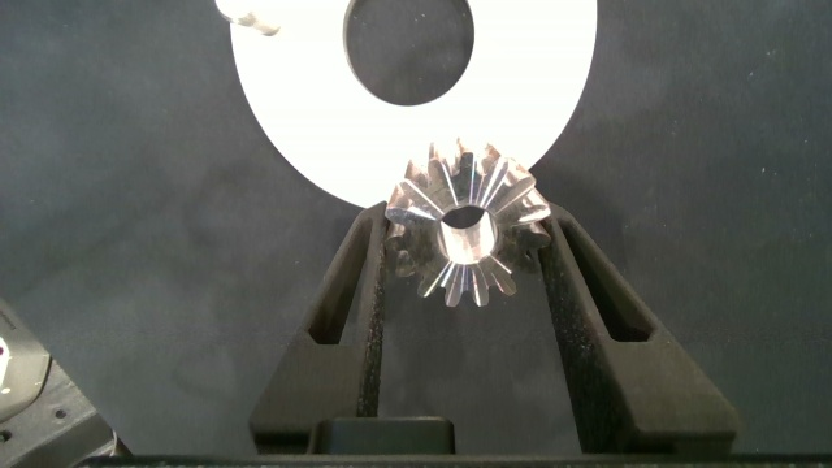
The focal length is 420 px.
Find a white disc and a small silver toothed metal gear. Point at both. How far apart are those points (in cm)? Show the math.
White disc: pixel (347, 137), depth: about 17.2 cm
Small silver toothed metal gear: pixel (463, 255), depth: about 11.0 cm
Offset across the image: about 6.1 cm
Depth offset = 17.2 - 11.0 = 6.2 cm
Straight-line distance = sqrt(offset across the image^2 + depth offset^2) = sqrt(6.1^2 + 6.2^2) = 8.7 cm
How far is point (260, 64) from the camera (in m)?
0.166
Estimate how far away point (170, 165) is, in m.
0.189
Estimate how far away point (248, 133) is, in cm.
18.1
